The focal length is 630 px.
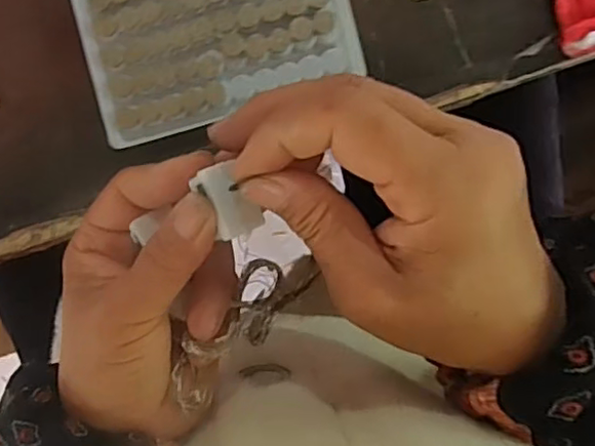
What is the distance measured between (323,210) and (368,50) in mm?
137

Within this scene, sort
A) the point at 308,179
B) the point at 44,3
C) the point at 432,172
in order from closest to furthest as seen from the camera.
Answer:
the point at 432,172
the point at 308,179
the point at 44,3

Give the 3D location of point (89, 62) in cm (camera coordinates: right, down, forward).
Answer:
(-10.6, -8.2, 30.5)

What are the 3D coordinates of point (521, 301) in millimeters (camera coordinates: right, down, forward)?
(69, 25, 225)

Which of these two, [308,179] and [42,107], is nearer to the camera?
[308,179]

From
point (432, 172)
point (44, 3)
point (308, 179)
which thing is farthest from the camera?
point (44, 3)

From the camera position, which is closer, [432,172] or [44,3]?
[432,172]

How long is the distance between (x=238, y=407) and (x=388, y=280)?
0.324ft

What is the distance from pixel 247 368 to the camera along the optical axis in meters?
0.306

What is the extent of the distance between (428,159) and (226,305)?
0.101 m

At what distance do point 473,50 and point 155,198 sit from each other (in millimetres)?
180

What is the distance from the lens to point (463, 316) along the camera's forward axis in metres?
0.217

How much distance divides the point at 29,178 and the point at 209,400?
15.3 centimetres

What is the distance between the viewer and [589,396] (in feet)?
0.757

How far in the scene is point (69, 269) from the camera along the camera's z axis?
25.6 cm

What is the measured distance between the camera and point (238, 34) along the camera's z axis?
31.3 centimetres

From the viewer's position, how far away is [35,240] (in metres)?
0.316

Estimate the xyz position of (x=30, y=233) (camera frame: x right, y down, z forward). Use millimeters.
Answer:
(-142, 6, 314)

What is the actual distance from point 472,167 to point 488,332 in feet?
0.189

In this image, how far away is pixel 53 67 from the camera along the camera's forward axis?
1.005 ft

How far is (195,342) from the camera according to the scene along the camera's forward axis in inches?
9.76

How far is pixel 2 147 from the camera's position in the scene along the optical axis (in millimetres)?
310
